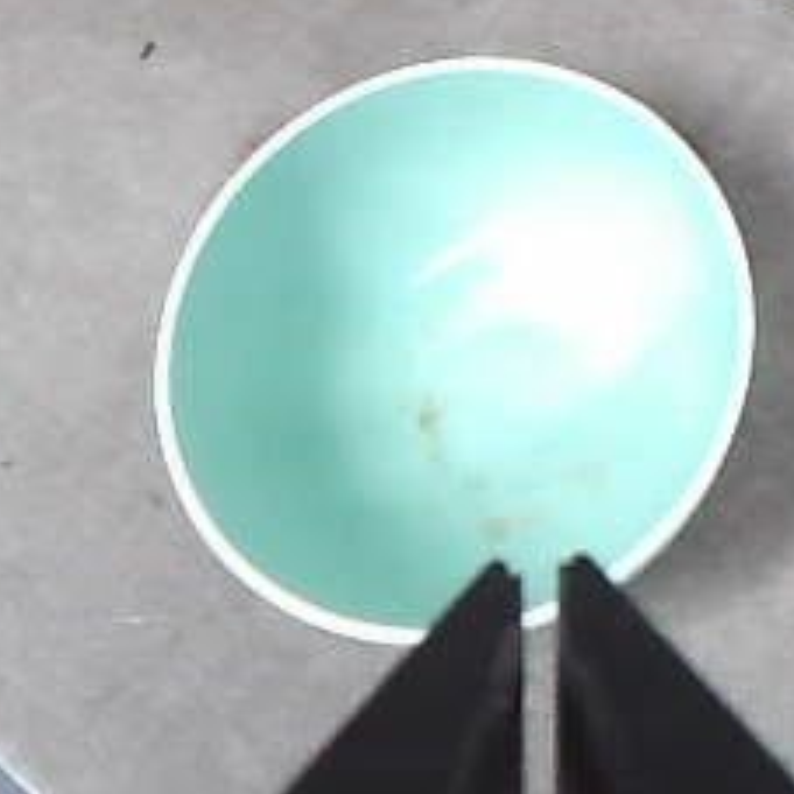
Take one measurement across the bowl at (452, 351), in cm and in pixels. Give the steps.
Actual size ≈ 12.1 cm
Opposite edges: (154, 389), (753, 306)
Size in pixels = √((753 - 154)² + (389 - 306)²) = 605 px
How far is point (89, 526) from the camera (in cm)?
36.7
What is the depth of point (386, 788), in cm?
8.7
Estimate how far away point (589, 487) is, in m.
0.342
